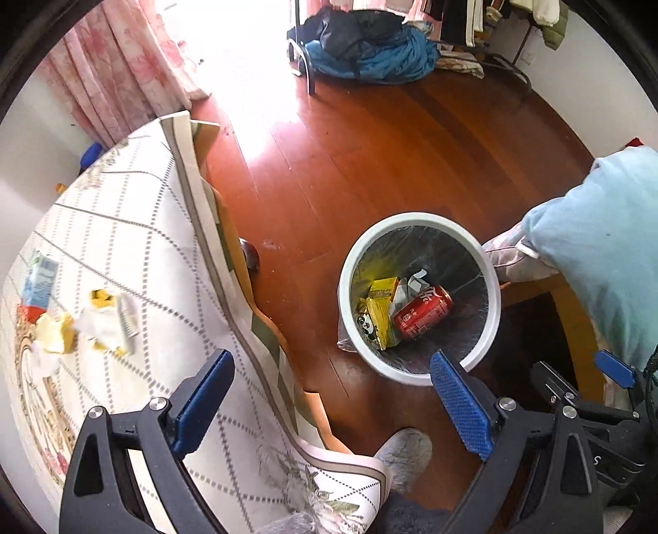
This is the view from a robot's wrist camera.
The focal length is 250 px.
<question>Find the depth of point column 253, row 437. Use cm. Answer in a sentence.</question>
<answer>The estimated depth of point column 253, row 437 from the camera is 16 cm.</answer>
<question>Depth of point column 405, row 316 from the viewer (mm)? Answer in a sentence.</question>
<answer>From the lens, point column 405, row 316 is about 445 mm away.</answer>
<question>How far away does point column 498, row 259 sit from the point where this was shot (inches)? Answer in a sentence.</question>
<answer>The camera is separated from point column 498, row 259 by 14 in.</answer>
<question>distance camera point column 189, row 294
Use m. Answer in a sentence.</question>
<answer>From where the picture was taken, point column 189, row 294 is about 0.18 m away.</answer>
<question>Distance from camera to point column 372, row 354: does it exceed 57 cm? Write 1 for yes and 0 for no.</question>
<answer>0</answer>
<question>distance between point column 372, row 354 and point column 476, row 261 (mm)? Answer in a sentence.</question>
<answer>distance from point column 372, row 354 to point column 476, row 261 is roughly 223 mm</answer>
